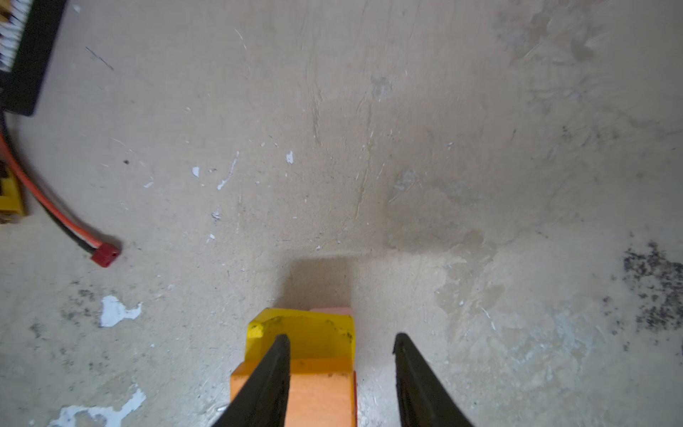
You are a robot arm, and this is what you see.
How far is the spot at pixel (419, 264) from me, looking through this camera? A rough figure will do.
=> 17 cm
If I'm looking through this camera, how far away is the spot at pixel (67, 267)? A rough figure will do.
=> 18 cm
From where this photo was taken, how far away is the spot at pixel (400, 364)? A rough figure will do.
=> 8 cm
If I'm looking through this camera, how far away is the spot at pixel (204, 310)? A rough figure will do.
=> 17 cm
